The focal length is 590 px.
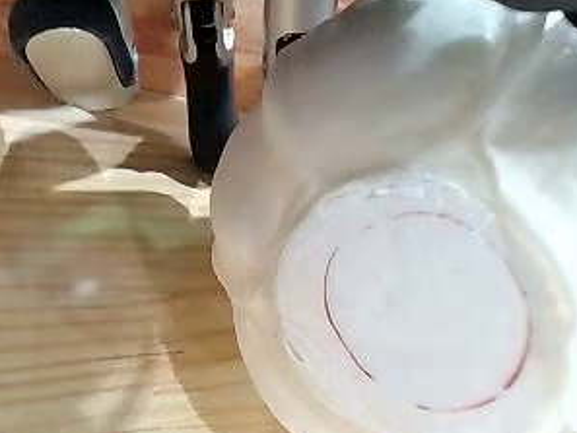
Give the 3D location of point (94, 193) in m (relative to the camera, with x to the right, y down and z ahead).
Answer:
(-0.048, -0.006, 0.143)

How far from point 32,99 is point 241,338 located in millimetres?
84

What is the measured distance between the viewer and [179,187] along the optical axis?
0.161 metres

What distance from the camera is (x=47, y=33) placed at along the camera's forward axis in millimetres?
101

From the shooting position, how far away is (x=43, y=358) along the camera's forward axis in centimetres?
11.9

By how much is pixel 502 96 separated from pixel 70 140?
0.108 metres

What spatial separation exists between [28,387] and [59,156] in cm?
5.6

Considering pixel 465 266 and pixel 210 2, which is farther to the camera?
pixel 210 2

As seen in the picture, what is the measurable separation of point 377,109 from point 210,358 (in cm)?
8.6

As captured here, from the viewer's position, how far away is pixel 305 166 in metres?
0.084

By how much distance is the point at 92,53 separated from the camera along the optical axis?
110 millimetres

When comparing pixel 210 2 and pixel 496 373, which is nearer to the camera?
pixel 496 373

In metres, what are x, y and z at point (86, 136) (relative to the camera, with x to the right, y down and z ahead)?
(-0.052, -0.021, 0.149)

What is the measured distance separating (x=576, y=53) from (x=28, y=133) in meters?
0.117

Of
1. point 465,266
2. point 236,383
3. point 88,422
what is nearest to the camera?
point 465,266

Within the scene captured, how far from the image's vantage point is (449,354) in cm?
8.0

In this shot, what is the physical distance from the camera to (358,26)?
0.085 m

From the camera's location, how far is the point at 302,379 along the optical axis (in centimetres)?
9.7

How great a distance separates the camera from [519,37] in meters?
0.079

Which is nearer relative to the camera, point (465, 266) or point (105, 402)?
point (465, 266)

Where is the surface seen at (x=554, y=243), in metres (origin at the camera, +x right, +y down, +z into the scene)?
(0.031, 0.003, 0.070)

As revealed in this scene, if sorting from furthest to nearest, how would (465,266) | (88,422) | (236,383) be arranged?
(236,383) > (88,422) > (465,266)

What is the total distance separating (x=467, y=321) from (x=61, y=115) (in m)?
0.114
